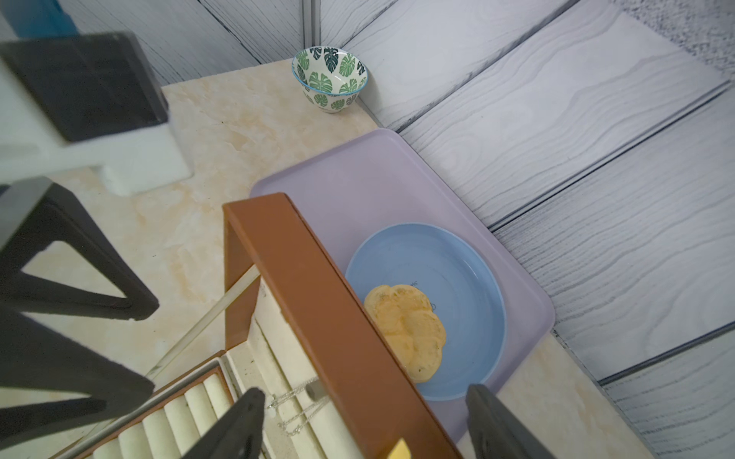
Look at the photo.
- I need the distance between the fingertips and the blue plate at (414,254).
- 10.2 inches.
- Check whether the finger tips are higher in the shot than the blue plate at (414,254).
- No.
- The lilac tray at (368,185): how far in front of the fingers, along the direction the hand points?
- 13.0 inches.
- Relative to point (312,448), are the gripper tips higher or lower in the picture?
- Higher.
